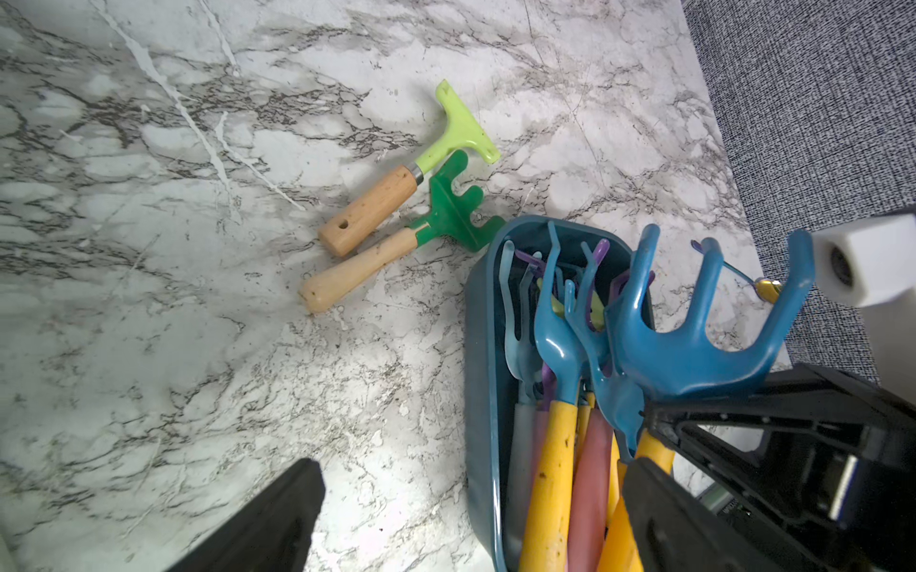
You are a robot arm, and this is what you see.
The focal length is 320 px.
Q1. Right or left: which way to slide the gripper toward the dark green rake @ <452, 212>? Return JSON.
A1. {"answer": "left"}

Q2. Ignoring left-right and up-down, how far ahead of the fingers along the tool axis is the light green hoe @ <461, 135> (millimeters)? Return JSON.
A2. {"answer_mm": 227}

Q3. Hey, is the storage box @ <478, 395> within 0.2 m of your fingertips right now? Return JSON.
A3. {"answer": true}

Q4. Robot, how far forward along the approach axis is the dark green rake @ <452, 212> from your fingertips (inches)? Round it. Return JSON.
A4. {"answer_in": 8}

